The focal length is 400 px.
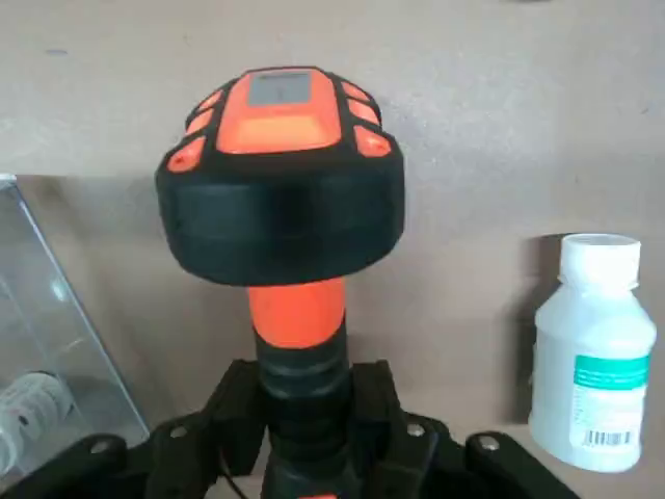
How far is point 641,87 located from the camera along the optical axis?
178 mm

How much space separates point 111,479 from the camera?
89 mm

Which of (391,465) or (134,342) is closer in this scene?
(391,465)

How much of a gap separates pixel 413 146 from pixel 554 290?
102 mm

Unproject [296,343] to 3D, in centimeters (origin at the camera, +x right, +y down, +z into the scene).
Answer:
(-1.0, 2.4, 10.7)

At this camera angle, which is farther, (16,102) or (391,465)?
(16,102)

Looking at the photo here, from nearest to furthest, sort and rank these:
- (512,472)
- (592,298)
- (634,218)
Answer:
(512,472), (592,298), (634,218)

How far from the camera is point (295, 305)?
0.334ft

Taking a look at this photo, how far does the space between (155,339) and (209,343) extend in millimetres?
27

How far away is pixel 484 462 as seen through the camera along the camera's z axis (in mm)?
90

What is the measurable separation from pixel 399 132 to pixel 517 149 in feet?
0.18

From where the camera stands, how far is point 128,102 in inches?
6.93

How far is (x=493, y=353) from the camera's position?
207mm

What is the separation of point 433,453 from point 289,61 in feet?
0.52

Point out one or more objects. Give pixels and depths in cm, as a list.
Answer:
- white bottle [597, 355]: 16.4 cm
- scanner [286, 177]: 8.0 cm

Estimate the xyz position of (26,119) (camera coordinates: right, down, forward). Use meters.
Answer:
(-0.137, -0.060, 0.177)

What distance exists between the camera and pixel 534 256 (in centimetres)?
19.5

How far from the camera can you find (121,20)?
0.552 feet
